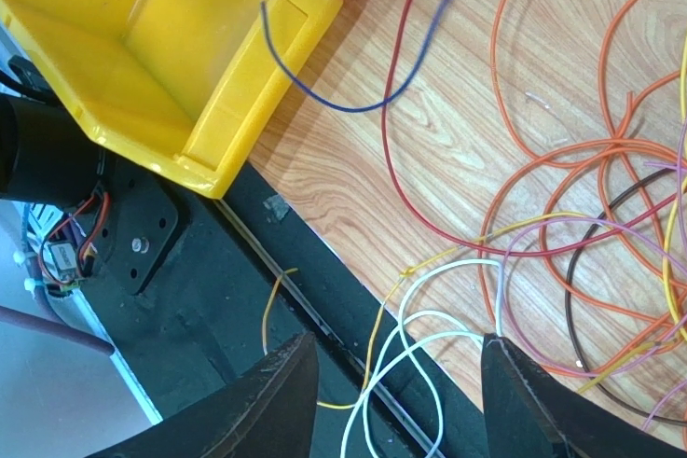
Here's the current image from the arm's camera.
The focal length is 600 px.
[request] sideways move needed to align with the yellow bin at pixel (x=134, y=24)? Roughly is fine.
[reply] 17 centimeters left.
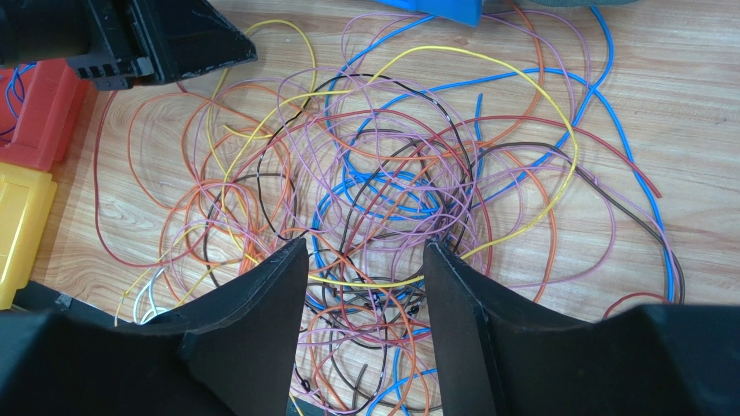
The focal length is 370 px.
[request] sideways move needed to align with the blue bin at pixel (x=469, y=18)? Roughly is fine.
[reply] 6 centimeters right.
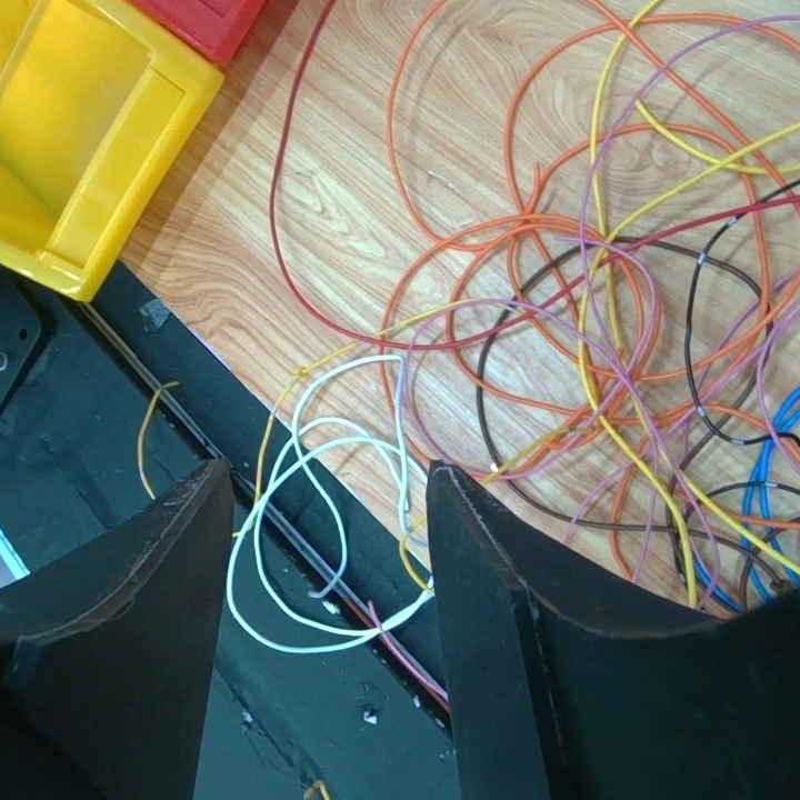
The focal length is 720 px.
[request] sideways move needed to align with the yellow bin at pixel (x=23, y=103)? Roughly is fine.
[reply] 17 centimeters left.
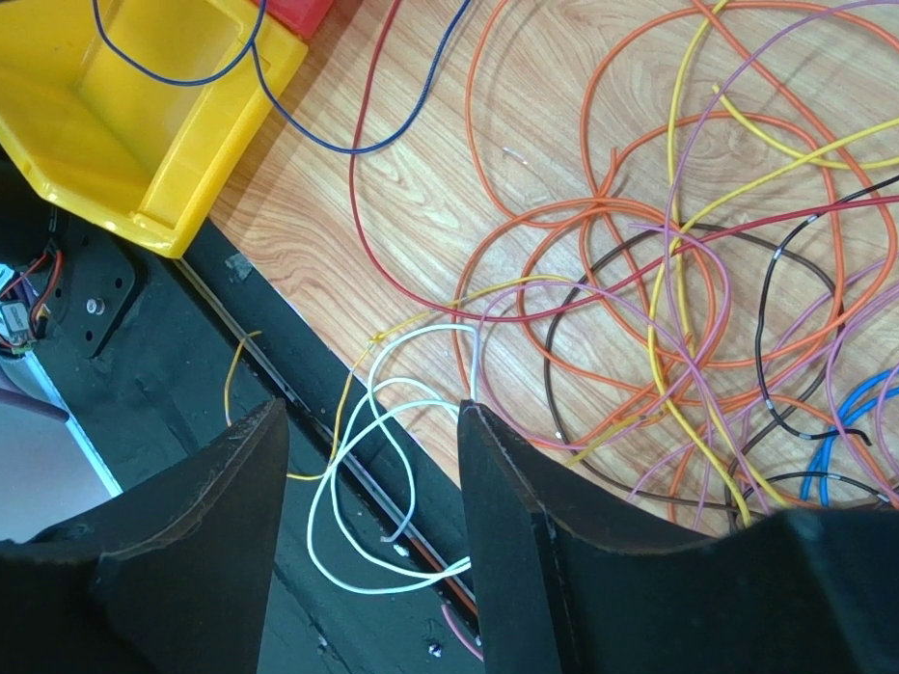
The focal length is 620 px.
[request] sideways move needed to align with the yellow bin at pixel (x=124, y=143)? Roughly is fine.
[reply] 14 centimeters left.
